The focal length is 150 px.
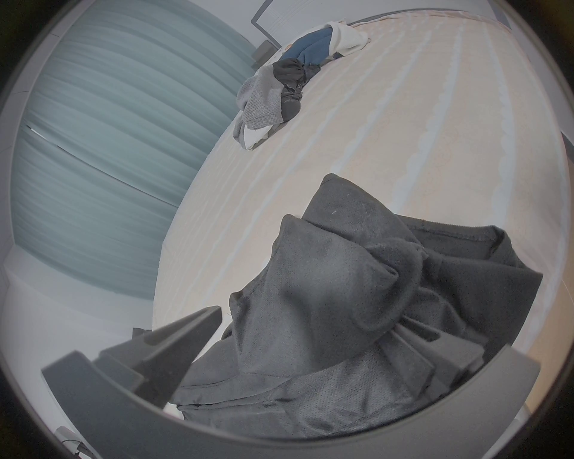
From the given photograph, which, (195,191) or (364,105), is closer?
(364,105)

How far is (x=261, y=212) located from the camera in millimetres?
227

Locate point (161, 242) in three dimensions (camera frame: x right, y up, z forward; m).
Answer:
(-1.407, -0.141, 1.451)

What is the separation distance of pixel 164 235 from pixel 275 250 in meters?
1.842

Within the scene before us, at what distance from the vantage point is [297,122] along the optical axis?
26.5 centimetres

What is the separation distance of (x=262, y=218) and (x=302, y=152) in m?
0.115

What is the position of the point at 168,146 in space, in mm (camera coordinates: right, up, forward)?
(-1037, 734, 1051)

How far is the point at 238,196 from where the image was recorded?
30.6cm

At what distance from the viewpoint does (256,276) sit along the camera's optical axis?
0.171 metres

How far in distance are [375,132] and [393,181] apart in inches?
2.91

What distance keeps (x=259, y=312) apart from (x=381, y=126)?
235mm

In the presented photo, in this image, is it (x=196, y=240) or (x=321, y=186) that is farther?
(x=196, y=240)

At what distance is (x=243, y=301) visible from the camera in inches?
6.23

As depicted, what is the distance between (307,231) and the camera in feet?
0.436

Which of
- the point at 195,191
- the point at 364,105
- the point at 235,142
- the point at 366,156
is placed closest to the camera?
the point at 366,156

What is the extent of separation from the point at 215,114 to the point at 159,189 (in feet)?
2.842

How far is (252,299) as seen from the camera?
0.509 ft

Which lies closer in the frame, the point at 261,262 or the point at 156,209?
the point at 261,262

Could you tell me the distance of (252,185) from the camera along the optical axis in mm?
281

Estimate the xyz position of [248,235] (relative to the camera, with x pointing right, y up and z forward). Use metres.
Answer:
(-0.058, -0.009, 0.230)

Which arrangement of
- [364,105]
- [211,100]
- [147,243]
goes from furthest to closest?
1. [147,243]
2. [211,100]
3. [364,105]

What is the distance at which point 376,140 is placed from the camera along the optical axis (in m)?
0.139

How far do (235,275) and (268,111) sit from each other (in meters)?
0.308
